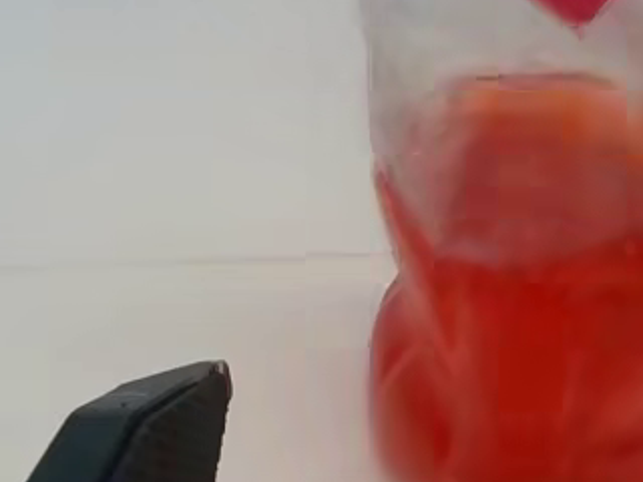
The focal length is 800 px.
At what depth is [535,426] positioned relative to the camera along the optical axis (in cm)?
10.6

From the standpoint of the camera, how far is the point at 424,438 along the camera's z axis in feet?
0.383

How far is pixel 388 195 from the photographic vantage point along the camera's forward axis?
11.7cm

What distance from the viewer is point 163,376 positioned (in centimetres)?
9.5
